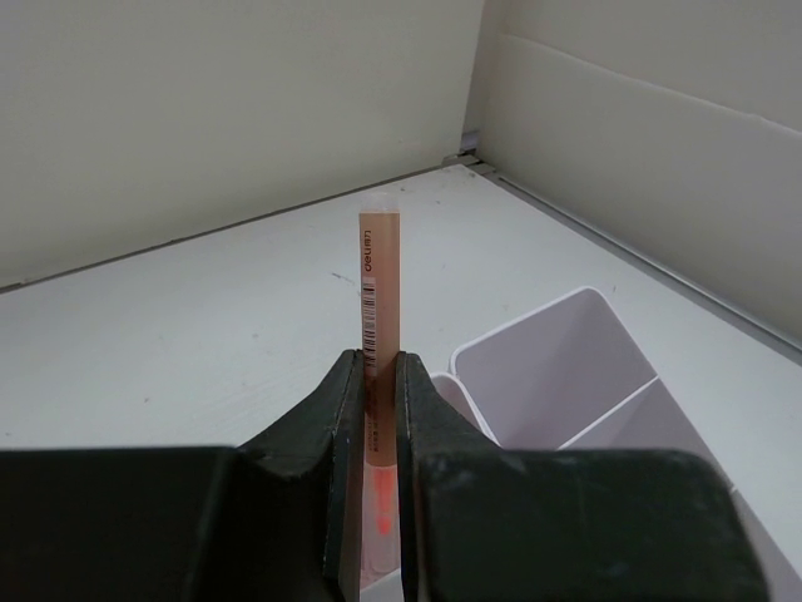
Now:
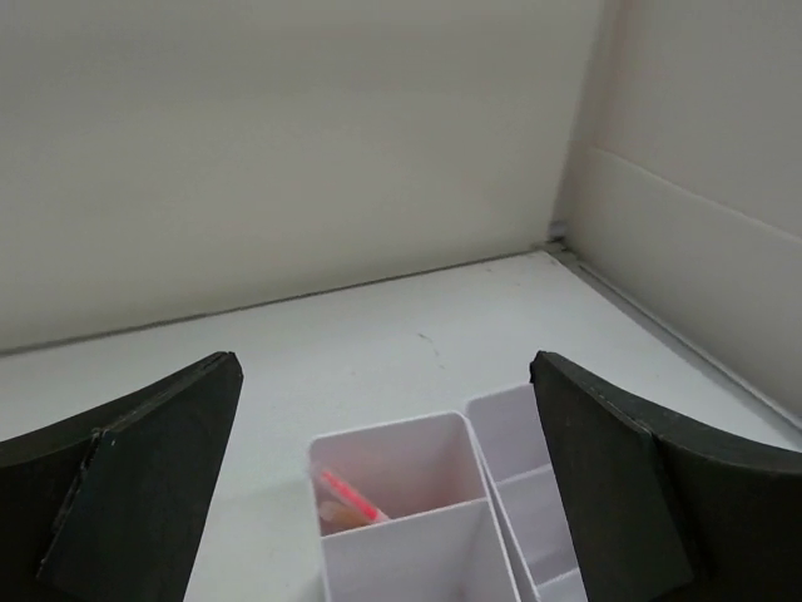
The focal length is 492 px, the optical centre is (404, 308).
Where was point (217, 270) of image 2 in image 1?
[28, 218]
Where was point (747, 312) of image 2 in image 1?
[693, 206]
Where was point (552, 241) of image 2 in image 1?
[462, 154]
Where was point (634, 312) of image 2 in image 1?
[570, 222]
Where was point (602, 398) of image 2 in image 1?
on the gripper
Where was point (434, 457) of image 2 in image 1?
hidden
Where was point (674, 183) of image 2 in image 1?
[605, 66]
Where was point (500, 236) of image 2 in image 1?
[409, 149]
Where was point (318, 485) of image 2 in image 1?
hidden
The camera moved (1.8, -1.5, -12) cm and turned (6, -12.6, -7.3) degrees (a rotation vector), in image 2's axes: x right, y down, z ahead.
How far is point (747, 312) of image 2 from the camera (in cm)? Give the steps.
In image 1: (693, 206)
Lens distortion: small
With the camera's turn undone = (693, 206) rotated by (-6, 12.6, 7.3) degrees = (867, 297)
Shift in x = 867 - 747 = 120 px
Pixels from centre = 867 - 404 = 463 px
Depth = (focal length · move right - pixels from centre · move ahead) / shift = (492 · 1.8 - 463 · (-12)) / 120 = (885.6 - (-5556)) / 120 = 6441.6 / 120 = 53.7 cm
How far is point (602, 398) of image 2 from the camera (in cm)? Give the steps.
In image 1: it moves with the camera, so can't triangulate
Depth by eye ≈ 10.3 cm
